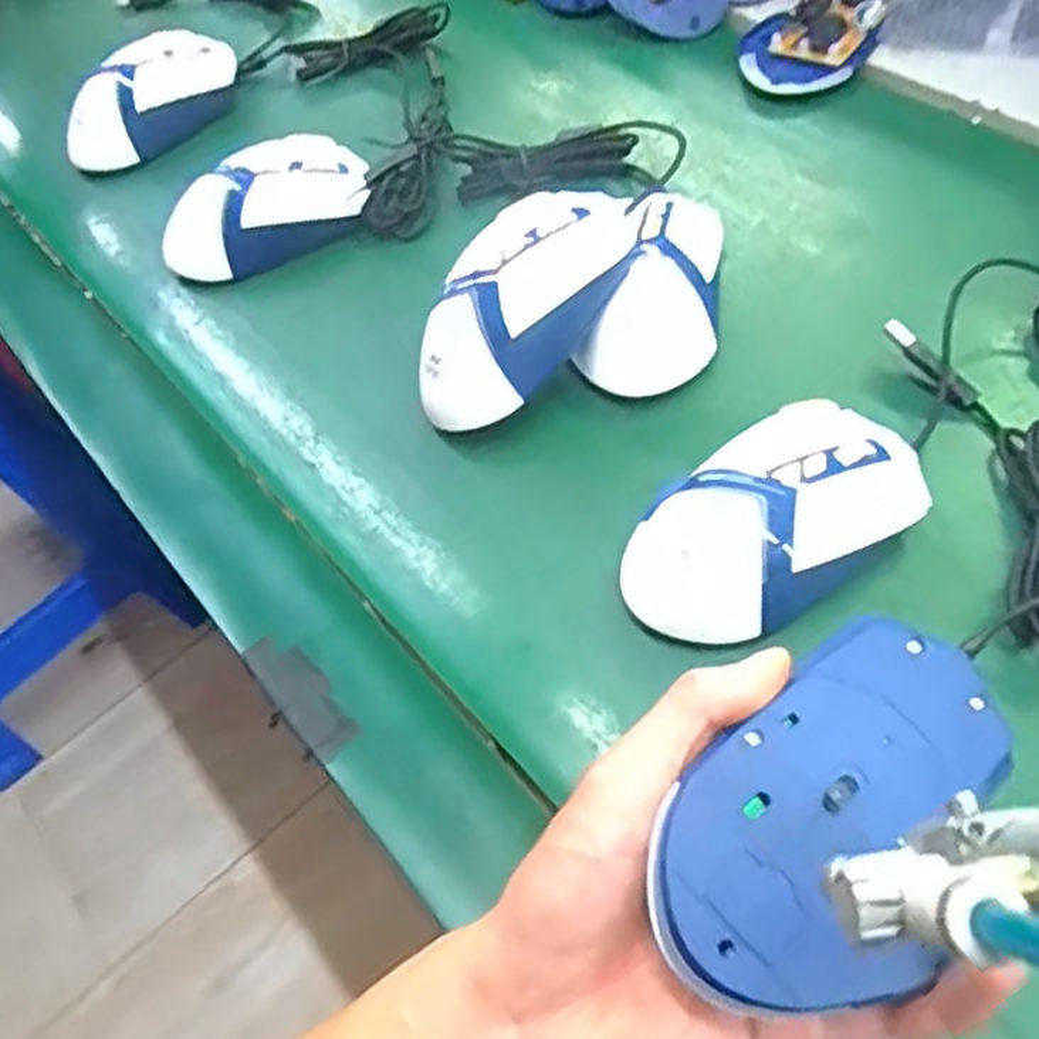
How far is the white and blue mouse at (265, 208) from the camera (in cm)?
53.2
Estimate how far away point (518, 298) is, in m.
0.40
